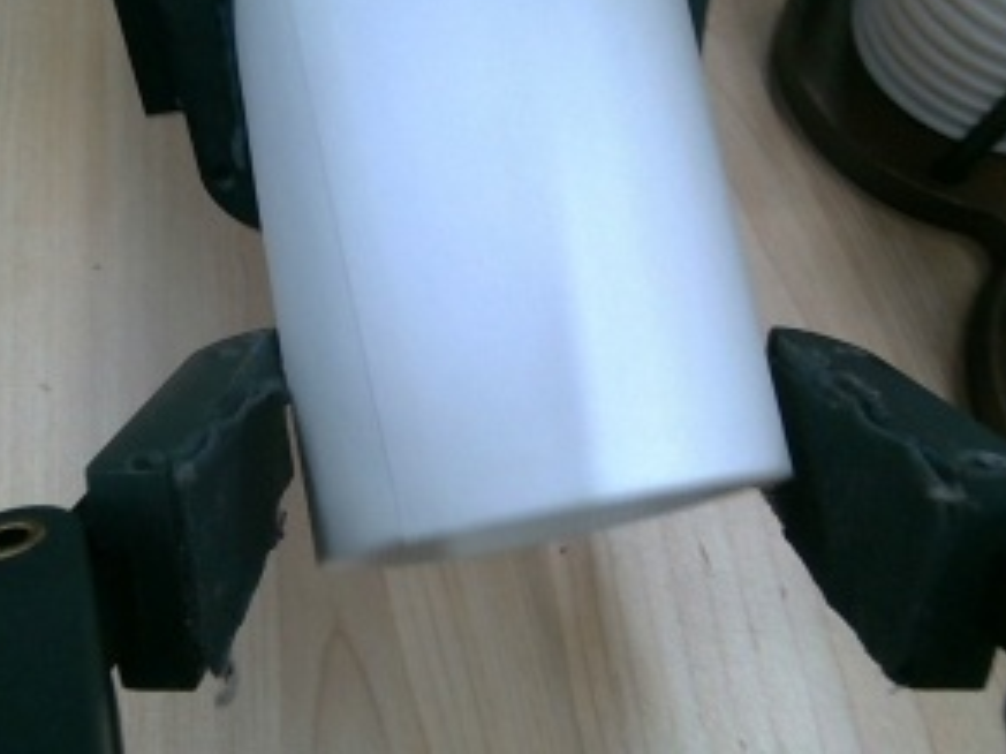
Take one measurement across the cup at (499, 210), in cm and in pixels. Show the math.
Real span ≈ 5.1 cm
Opposite edges: (266, 255), (721, 168)
Apparent span = sqrt((721 - 266)^2 + (255 - 168)^2) = 463 px
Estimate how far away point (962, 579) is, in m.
0.067
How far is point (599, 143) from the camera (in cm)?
7.5
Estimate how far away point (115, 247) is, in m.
0.198
